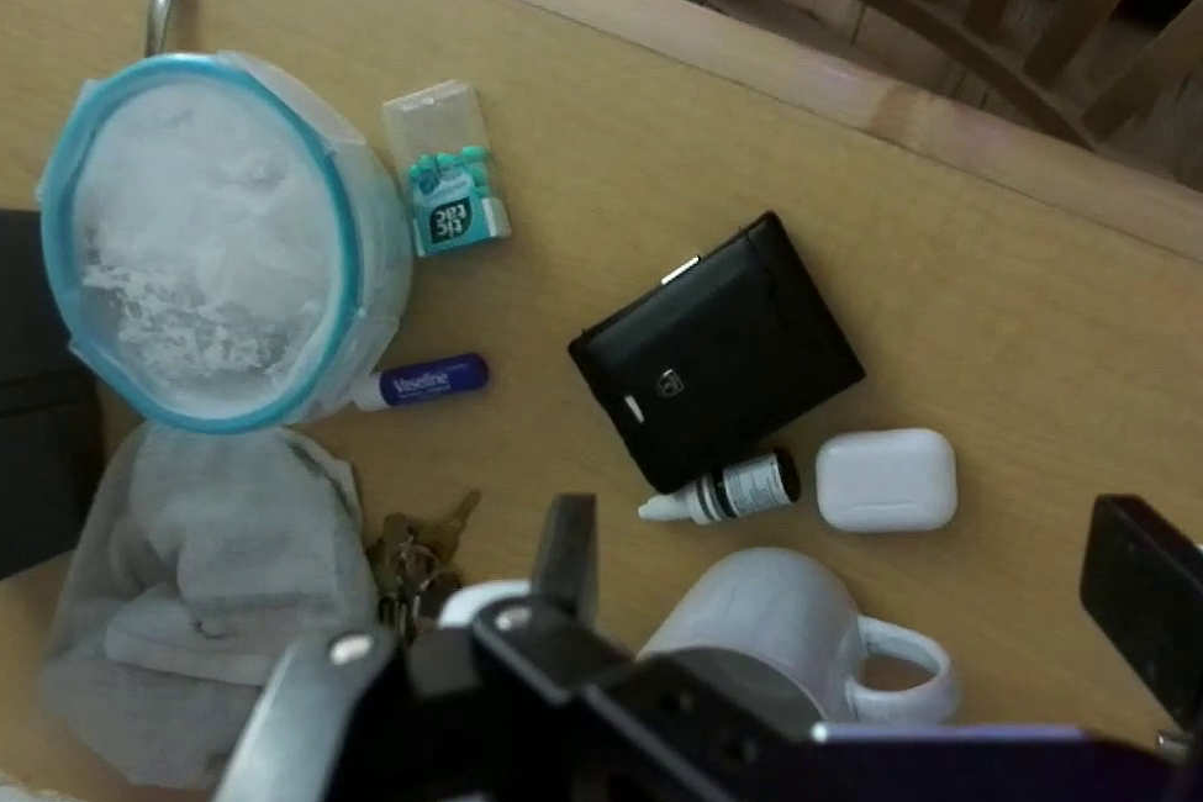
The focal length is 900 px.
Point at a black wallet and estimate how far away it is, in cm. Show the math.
Pixel: (712, 363)
Opposite edges: (614, 425), (818, 294)
Apparent span = √((818 - 614)² + (425 - 294)²) = 242 px
True span ≈ 10.6 cm
Distance from the camera = focal length × true span / apparent span = 900 × 10.6 / 242 = 39.4 cm
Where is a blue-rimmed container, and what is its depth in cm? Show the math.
Pixel: (372, 267)
Opposite edges: (190, 55), (262, 427)
Apparent span = √((262 - 190)² + (427 - 55)²) = 379 px
True span ≈ 15.5 cm
Distance from the camera = focal length × true span / apparent span = 900 × 15.5 / 379 = 36.8 cm
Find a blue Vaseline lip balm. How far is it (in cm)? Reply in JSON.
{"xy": [410, 384], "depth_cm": 44.3}
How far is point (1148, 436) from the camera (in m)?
0.377
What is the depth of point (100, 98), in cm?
38.6
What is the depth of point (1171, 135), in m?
1.068
